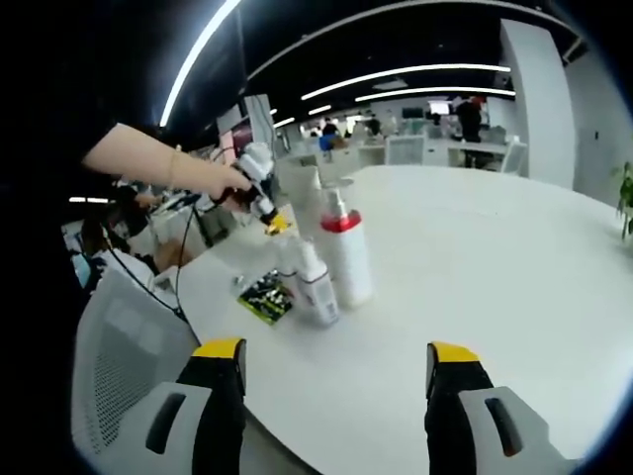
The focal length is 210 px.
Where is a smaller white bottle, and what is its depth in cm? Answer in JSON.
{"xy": [317, 291], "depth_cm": 22.0}
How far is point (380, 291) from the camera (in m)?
0.289
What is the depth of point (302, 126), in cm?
457.4
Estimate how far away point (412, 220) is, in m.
0.458
